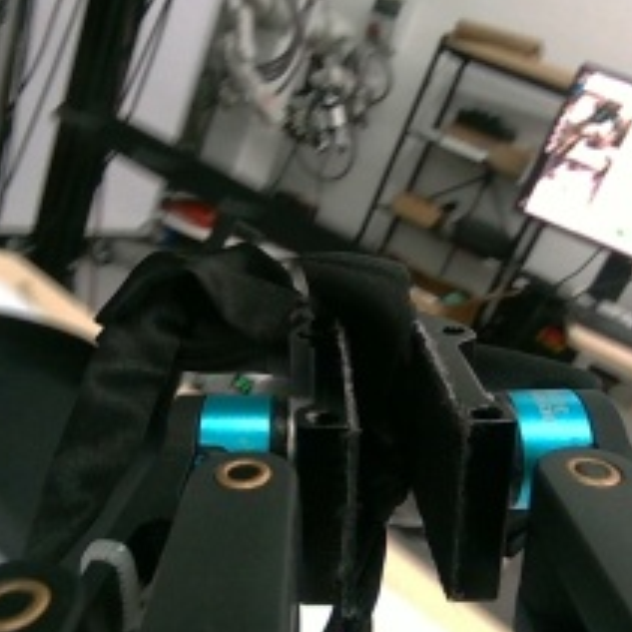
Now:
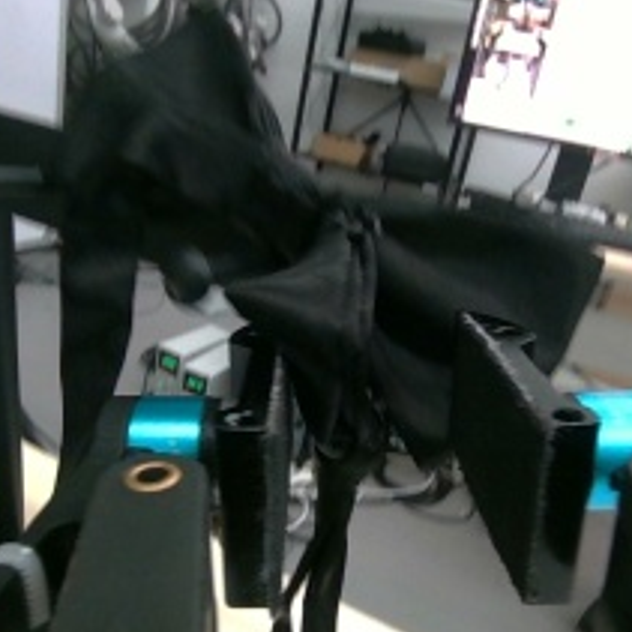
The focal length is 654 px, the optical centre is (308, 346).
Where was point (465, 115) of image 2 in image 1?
[528, 207]
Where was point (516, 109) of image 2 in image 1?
[575, 211]
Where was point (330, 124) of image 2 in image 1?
[414, 185]
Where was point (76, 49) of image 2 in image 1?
[206, 73]
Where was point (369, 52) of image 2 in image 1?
[464, 130]
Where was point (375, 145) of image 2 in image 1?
[451, 213]
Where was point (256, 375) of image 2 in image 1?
on the gripper
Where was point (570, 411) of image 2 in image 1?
on the gripper
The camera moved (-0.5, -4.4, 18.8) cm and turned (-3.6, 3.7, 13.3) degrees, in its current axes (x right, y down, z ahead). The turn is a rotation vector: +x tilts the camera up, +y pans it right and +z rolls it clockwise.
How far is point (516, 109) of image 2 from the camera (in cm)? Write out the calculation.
Same point in image 1: (575, 211)
Lens distortion: small
With the camera's turn undone = (575, 211) rotated by (3.6, -3.7, -13.3) degrees = (489, 118)
Parallax in x = 489 - 516 = -27 px
Pixels from centre = 489 - 308 = 181 px
Depth = (focal length · move right - pixels from centre · move ahead) / parallax = (654 · (-0.5) - 181 · 18.8) / (-27) = (-327 - 3402.8) / (-27) = -3729.8 / (-27) = 138.1 cm
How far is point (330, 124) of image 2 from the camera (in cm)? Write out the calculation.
Same point in image 1: (414, 185)
Lens distortion: small
With the camera's turn undone = (414, 185) rotated by (3.6, -3.7, -13.3) degrees = (328, 127)
Parallax in y = 127 - 124 = 3 px, too small to triangulate
Depth by eye ≈ 313.7 cm
